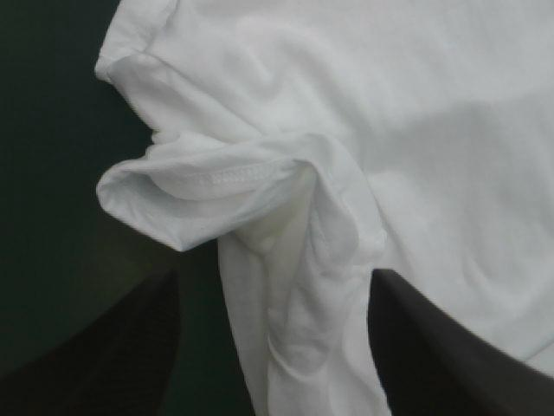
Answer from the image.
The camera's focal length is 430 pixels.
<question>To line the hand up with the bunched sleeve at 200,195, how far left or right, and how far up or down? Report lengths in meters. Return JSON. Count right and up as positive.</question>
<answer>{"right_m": -0.034, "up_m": 0.001}</answer>
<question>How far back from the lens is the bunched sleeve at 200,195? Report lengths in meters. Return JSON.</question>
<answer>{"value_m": 0.191}</answer>
